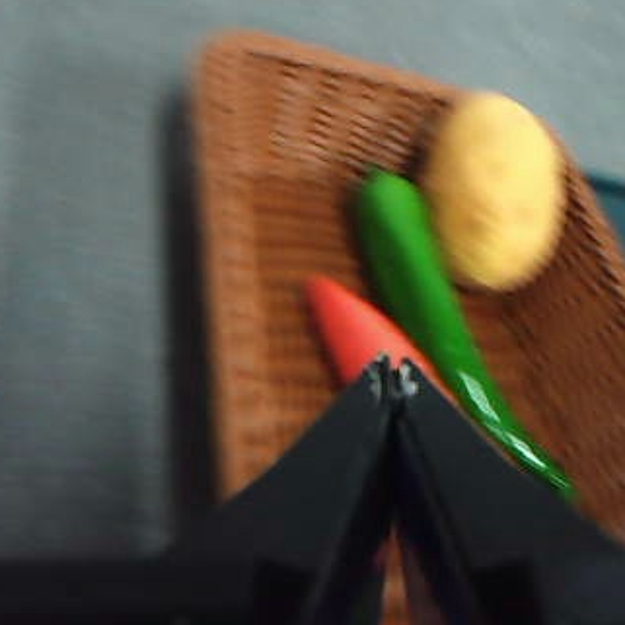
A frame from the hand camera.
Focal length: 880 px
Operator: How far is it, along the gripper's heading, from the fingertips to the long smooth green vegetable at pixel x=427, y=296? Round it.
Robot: roughly 8 inches
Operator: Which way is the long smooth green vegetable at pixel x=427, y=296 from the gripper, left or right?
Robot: right
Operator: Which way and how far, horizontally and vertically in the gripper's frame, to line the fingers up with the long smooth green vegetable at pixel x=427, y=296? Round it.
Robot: 1 inch to the right, 3 inches down
